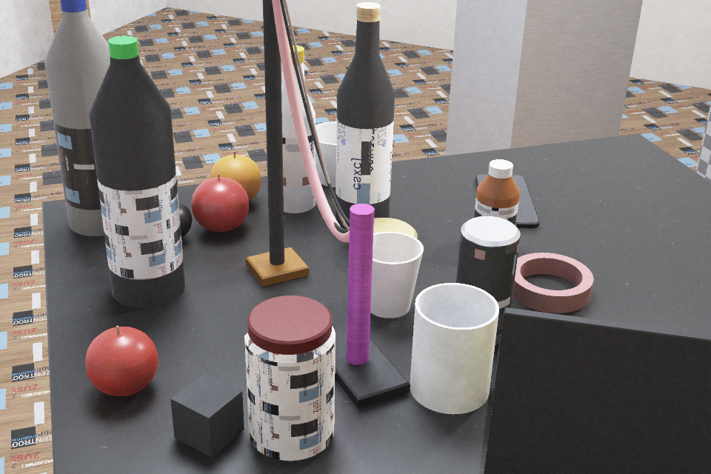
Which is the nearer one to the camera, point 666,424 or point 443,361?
point 666,424

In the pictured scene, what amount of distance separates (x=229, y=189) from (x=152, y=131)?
23.9 cm

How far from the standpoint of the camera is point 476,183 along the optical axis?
1383 mm

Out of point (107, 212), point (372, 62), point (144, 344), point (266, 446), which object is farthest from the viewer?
point (372, 62)

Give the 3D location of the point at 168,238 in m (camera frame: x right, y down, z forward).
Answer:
(-0.216, 0.001, 1.051)

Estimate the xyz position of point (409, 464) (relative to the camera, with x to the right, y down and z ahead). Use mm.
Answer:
(51, 215, 861)

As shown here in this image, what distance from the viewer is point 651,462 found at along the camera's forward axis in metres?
0.781

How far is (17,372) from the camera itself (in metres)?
2.192

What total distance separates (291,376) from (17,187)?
2.512 m

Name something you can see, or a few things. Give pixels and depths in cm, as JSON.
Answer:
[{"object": "mug", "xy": [453, 352], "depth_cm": 88.7}]

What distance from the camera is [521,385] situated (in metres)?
0.754

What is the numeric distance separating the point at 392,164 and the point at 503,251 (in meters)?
0.481

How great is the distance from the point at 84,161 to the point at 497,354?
0.577 meters

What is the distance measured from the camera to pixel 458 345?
88.2cm

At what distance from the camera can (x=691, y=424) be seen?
2.433ft

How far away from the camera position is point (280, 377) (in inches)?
31.69

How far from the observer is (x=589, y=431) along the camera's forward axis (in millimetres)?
772

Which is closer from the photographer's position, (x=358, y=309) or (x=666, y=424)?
(x=666, y=424)
